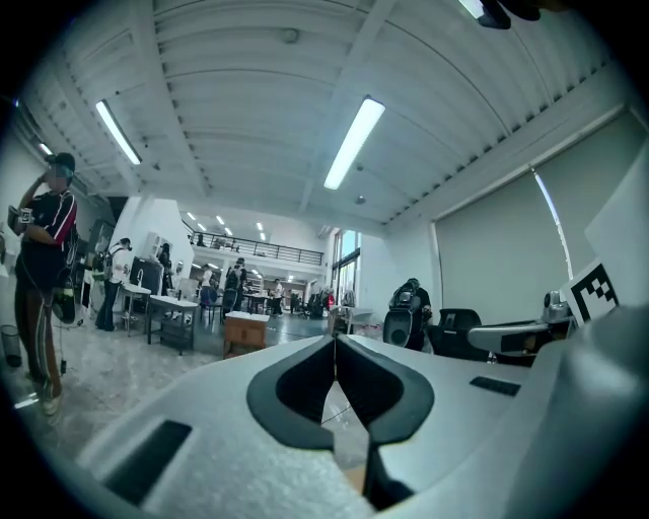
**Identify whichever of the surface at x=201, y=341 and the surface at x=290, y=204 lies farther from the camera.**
The surface at x=290, y=204 is farther.

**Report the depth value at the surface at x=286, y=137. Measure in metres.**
Somewhere near 1.47 m.

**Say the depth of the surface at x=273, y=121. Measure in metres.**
Approximately 1.26 m.

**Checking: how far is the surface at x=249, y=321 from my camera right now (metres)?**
The camera is 1.83 m from the surface at x=249, y=321.

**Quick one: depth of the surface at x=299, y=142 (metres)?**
That's 1.55 m.

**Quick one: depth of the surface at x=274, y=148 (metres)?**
Somewhere near 1.62 m.

